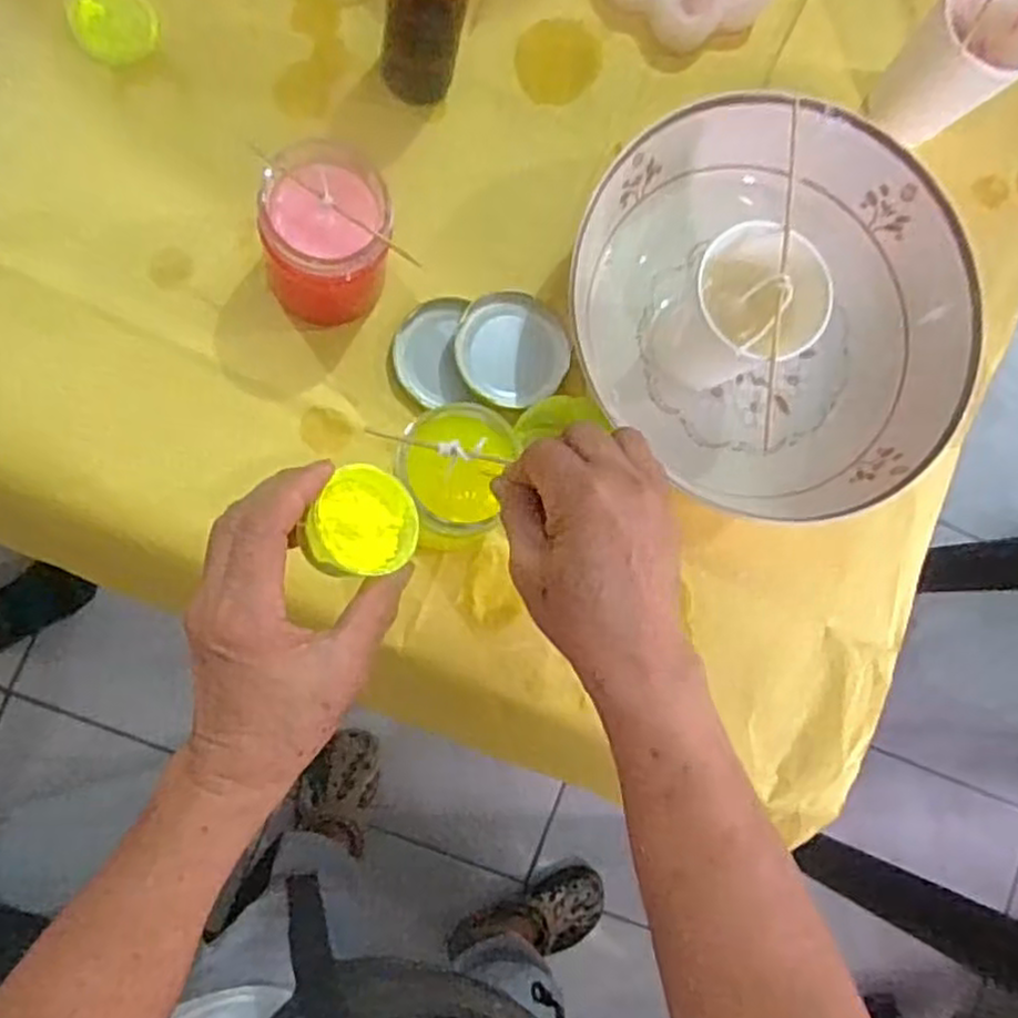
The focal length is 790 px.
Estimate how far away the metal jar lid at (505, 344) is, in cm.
47.6
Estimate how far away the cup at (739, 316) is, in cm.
44.1
